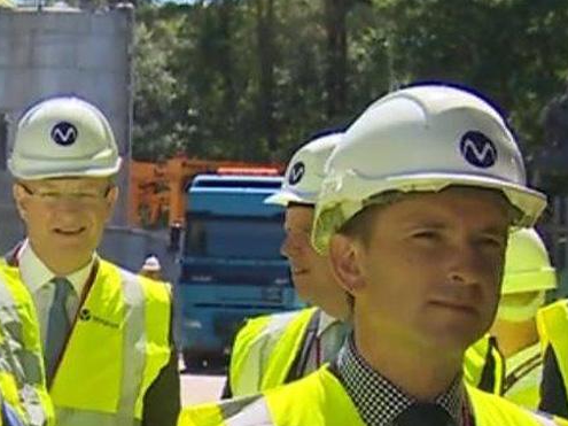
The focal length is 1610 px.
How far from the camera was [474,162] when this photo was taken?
2.77m

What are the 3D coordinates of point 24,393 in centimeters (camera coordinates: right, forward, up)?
(-48, 296, -33)

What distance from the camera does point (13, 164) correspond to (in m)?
5.18

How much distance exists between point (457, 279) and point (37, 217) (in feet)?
8.55

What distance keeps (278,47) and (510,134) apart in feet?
141

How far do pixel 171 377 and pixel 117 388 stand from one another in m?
0.21

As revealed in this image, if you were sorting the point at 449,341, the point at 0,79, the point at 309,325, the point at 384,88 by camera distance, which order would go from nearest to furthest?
the point at 449,341 → the point at 309,325 → the point at 0,79 → the point at 384,88

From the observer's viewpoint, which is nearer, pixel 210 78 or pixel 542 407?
pixel 542 407

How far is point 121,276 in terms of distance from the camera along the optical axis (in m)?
5.03

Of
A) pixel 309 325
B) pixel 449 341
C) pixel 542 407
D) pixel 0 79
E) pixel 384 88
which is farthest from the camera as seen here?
pixel 384 88

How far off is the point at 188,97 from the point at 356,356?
1728 inches

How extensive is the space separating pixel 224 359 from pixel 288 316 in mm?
18117

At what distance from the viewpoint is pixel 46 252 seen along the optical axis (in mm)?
4977

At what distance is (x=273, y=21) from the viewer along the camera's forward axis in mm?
46114

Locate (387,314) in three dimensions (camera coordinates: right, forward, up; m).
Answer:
(0.18, 2.74, -0.17)

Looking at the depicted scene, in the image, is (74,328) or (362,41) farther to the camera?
(362,41)

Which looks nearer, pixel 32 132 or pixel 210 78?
pixel 32 132

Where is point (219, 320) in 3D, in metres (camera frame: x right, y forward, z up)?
(-0.89, 22.19, -1.49)

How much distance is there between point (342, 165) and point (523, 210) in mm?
331

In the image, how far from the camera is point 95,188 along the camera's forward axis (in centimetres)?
512

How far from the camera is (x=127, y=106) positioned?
1165 inches

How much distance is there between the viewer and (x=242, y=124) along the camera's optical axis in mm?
44806

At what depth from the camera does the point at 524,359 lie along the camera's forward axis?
5.30 meters
